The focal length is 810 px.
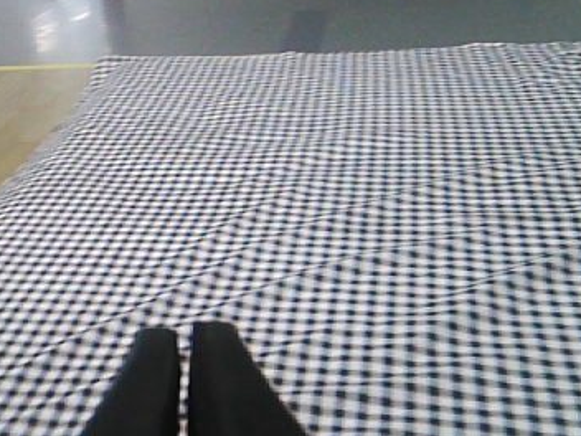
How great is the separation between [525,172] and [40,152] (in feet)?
2.53

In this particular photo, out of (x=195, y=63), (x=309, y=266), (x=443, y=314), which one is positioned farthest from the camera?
(x=195, y=63)

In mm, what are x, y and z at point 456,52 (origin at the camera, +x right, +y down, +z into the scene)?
(321, -325, 1645)

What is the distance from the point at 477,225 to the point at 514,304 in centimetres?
17.0

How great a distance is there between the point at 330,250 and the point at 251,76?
69.6 cm

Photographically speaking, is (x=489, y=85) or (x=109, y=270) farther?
(x=489, y=85)

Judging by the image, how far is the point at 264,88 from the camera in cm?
155.3

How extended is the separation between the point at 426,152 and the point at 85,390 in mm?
657

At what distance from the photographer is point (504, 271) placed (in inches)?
37.79

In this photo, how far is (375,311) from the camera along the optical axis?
0.90 meters

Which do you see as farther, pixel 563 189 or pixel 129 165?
pixel 129 165

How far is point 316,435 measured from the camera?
74.5 centimetres

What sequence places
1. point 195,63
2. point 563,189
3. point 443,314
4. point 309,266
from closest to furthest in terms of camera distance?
1. point 443,314
2. point 309,266
3. point 563,189
4. point 195,63

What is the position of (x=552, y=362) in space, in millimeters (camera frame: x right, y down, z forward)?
(242, 134, 820)

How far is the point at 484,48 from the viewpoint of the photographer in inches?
65.61

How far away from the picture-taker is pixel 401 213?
3.575 feet

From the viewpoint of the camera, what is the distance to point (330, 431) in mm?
746

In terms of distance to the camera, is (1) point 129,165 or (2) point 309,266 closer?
(2) point 309,266

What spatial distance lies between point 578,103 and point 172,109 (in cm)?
68.1

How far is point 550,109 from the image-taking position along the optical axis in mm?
1365

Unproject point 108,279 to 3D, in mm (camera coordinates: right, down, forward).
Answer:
(-222, 77, 984)

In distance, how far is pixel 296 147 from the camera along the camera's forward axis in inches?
51.09

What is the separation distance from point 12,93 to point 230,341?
11.115ft
